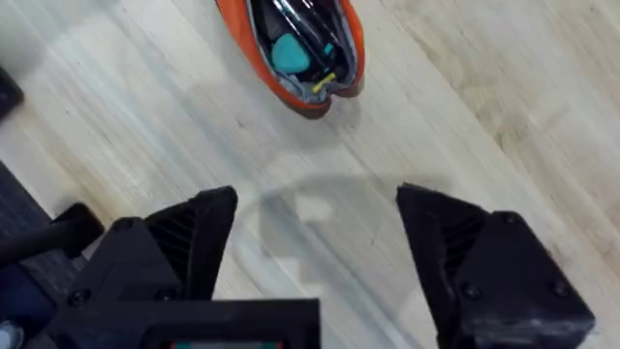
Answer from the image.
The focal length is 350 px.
(1) Please report the distance between the lens and pixel (173, 127).
Solution: 0.403 m.
(2) need distance pixel (235, 80) to pixel (196, 129)
Solution: 0.071 m.
(3) Work out how far pixel (271, 130) is from the camera's viewpoint.
Solution: 0.403 m.
(4) How far does the camera sit from pixel (470, 169)?
Solution: 0.404 m.
(5) Check whether the distance from the camera to pixel (148, 55) exceeds 0.2 m. Write 1 for yes and 0 for no.
Solution: 1
(6) What's the distance from my viewpoint to pixel (235, 80)?
Solution: 0.401 m.
(7) What's the length of the vector from pixel (173, 127) to pixel (148, 55)?
Solution: 0.085 m.
